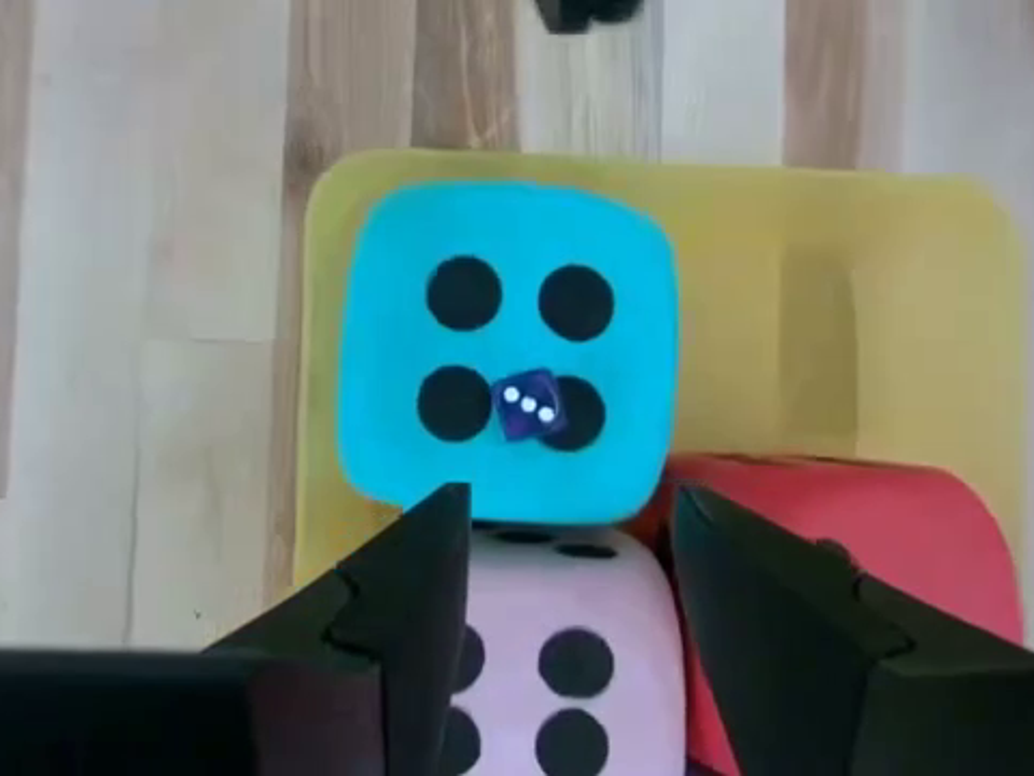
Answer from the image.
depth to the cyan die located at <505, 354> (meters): 0.16
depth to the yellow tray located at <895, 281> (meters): 0.25
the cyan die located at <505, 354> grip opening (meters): 0.08
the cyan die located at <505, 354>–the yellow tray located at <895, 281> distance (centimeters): 17
